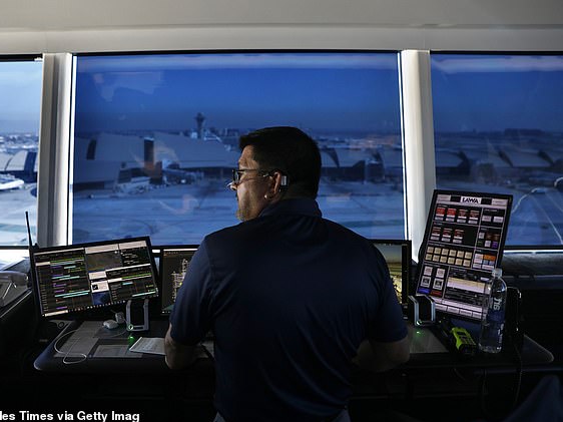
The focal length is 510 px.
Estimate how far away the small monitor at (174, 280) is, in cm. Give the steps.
Edge pixels: (192, 246), (164, 314)
Physical size ≈ 37.7 cm
Size in pixels = √((192 − 164)² + (314 − 246)²) = 74 px
Distance = focal length × physical size ÷ size in pixels = 510 × 37.7 ÷ 74 = 259.8 cm
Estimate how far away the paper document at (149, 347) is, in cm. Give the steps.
Edge pixels: (129, 348), (164, 349)
Physical size ≈ 16.3 cm
Size in pixels = √((164 − 129)² + (349 − 348)²) = 35 px
Distance = focal length × physical size ÷ size in pixels = 510 × 16.3 ÷ 35 = 237.5 cm
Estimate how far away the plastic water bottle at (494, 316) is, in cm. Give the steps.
Edge pixels: (500, 269), (489, 353)
Physical size ≈ 39.7 cm
Size in pixels = √((500 − 489)² + (353 − 269)²) = 85 px
Distance = focal length × physical size ÷ size in pixels = 510 × 39.7 ÷ 85 = 238.2 cm
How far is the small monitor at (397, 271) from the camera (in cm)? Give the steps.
Edge pixels: (373, 239), (405, 307)
Physical size ≈ 39.0 cm
Size in pixels = √((405 − 373)² + (307 − 239)²) = 75 px
Distance = focal length × physical size ÷ size in pixels = 510 × 39.0 ÷ 75 = 265.2 cm
